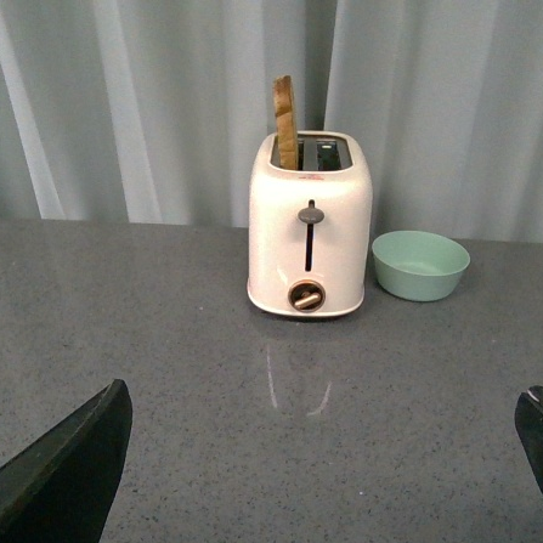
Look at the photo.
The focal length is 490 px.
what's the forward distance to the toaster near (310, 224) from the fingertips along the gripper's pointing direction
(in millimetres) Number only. 355
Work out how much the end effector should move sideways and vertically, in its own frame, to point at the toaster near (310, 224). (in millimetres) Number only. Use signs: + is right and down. [24, 99]
